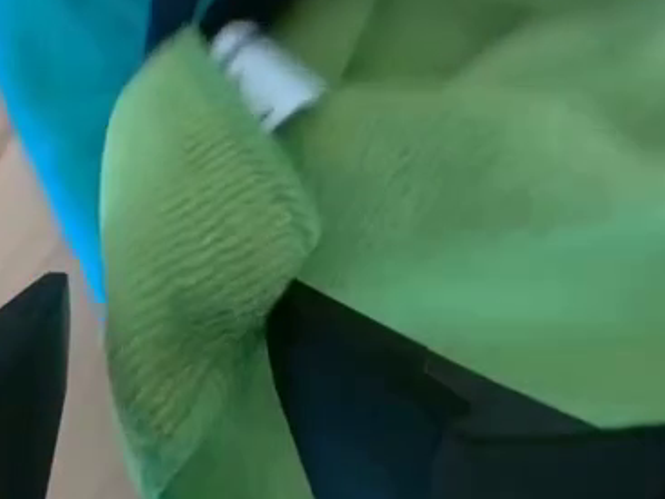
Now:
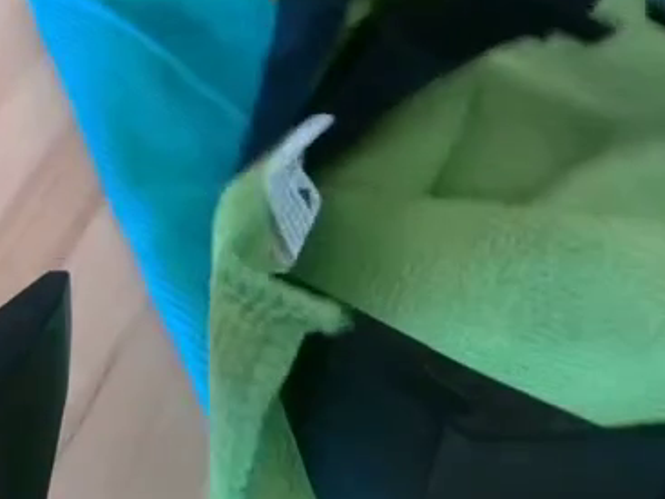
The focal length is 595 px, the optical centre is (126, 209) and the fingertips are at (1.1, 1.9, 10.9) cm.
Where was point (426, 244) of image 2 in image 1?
[359, 133]
